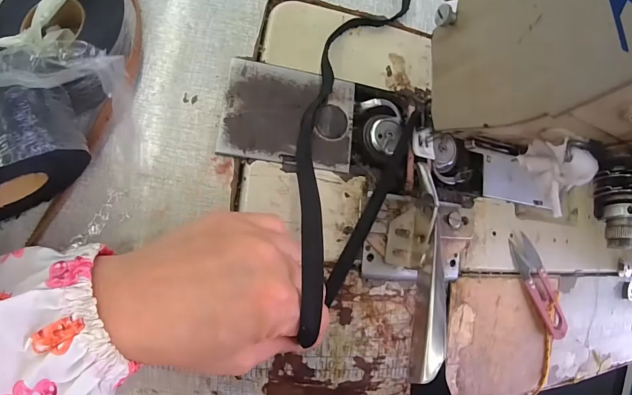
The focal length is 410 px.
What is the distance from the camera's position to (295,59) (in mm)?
255

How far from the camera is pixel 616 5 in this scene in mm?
89

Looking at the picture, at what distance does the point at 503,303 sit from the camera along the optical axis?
285 mm

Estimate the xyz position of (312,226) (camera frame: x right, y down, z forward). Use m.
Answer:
(-0.002, 0.013, 0.182)

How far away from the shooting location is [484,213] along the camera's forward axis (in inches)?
11.30

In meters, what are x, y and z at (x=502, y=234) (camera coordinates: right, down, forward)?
(0.146, 0.030, 0.291)

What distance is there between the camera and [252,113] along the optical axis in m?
0.242

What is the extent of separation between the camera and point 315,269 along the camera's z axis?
0.568 ft

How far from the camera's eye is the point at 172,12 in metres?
0.235

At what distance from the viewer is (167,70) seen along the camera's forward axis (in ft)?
0.759

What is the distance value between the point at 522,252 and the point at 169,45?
30.0cm

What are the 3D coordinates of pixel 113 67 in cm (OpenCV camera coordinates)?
(-6.9, -4.4, 11.9)

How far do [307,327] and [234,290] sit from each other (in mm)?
37

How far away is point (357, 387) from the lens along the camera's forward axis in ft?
0.814
